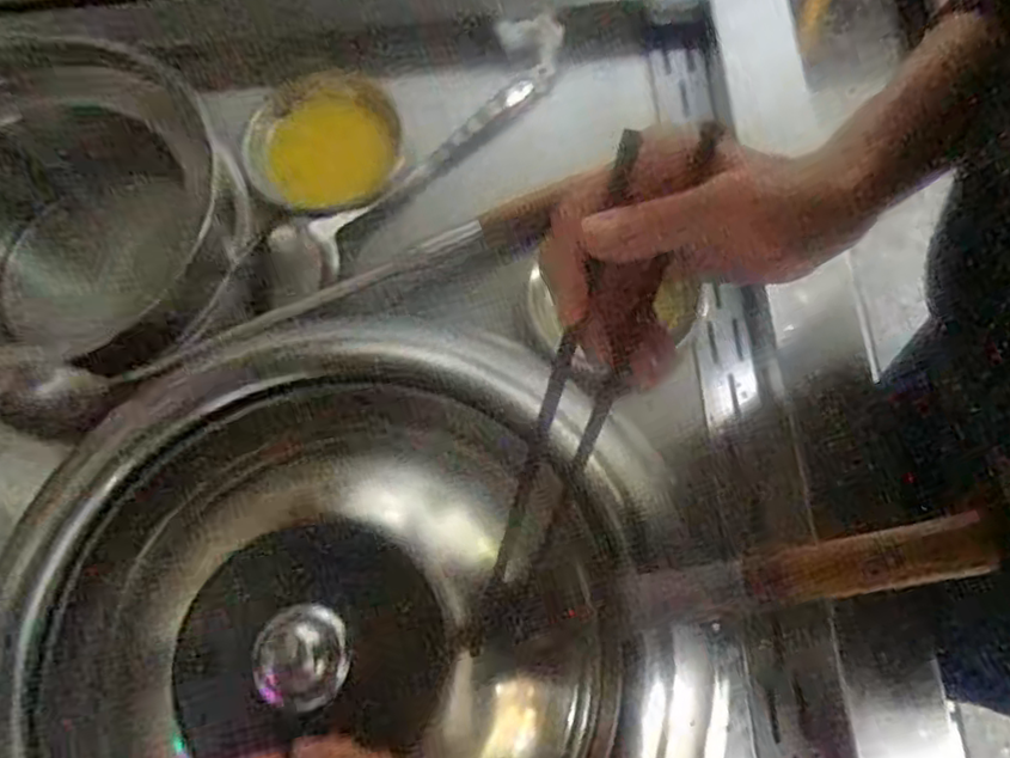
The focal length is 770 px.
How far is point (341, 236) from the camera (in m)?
0.693
